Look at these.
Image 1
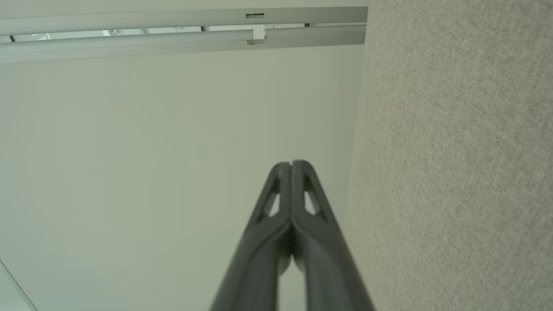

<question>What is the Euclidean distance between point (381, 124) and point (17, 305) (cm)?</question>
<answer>about 123.4 centimeters</answer>
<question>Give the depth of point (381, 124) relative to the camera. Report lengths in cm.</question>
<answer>about 35.7 centimeters</answer>
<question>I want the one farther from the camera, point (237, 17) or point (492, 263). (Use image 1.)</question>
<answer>point (237, 17)</answer>
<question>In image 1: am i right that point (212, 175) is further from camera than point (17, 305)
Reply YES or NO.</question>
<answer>NO</answer>
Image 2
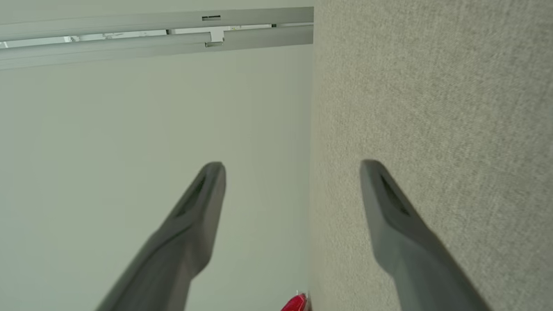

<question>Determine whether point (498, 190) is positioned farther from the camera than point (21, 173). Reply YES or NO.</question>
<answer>NO</answer>
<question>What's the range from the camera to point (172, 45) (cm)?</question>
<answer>about 66.6 centimeters</answer>
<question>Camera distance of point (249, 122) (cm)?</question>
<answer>about 78.2 centimeters</answer>
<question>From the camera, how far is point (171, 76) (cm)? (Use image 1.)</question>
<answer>about 70.0 centimeters</answer>
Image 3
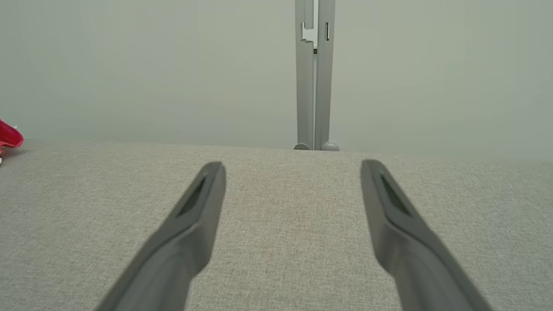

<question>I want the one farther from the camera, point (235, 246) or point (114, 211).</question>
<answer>point (114, 211)</answer>
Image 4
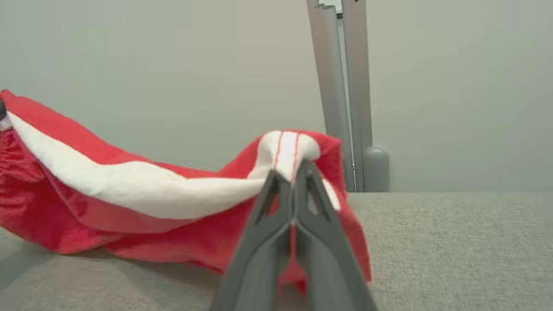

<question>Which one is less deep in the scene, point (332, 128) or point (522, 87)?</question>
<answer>point (522, 87)</answer>
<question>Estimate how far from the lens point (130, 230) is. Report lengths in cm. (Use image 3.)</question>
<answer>about 31.9 centimeters</answer>
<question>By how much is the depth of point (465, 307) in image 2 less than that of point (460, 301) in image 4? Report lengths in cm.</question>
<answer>11.6 centimeters</answer>
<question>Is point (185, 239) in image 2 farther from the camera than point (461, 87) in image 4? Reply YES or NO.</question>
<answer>NO</answer>
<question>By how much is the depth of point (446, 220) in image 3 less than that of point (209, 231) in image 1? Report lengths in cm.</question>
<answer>63.2 centimeters</answer>
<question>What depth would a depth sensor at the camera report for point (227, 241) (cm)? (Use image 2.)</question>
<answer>about 97.8 centimeters</answer>
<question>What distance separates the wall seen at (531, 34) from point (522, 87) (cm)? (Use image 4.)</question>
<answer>about 6.9 centimeters</answer>
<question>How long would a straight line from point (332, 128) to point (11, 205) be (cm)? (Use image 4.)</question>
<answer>about 41.4 centimeters</answer>
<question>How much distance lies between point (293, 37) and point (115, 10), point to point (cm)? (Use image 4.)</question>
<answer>about 28.5 centimeters</answer>
